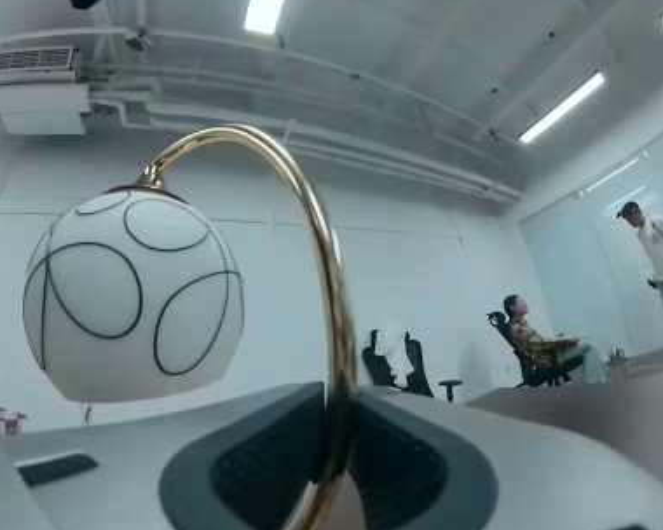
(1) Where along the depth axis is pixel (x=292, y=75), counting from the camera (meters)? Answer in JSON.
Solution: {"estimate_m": 2.33}
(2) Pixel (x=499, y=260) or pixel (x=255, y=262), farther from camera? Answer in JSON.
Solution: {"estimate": "pixel (x=499, y=260)"}
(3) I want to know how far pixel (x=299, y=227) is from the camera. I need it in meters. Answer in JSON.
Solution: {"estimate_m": 2.35}
